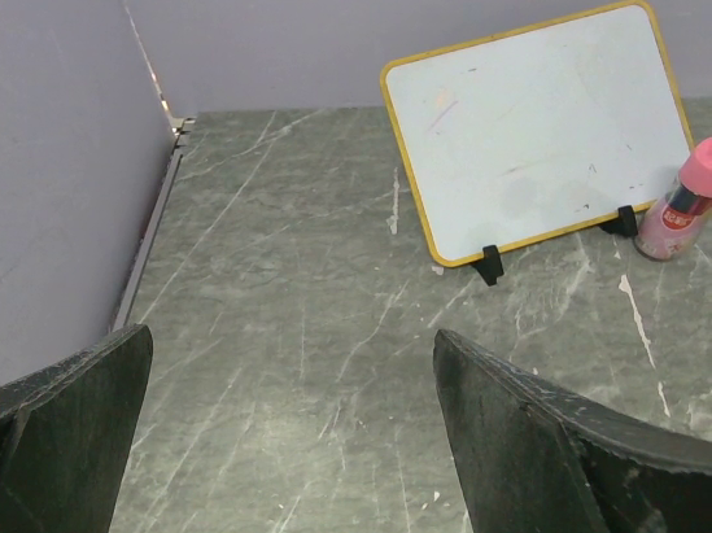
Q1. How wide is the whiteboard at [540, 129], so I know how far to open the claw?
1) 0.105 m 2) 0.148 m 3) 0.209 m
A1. 3

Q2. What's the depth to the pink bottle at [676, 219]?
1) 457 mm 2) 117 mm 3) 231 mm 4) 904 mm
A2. 1

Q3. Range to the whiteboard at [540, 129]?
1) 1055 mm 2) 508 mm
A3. 2

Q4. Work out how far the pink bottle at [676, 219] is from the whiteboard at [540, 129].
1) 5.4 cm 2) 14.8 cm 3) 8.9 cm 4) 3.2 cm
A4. 2

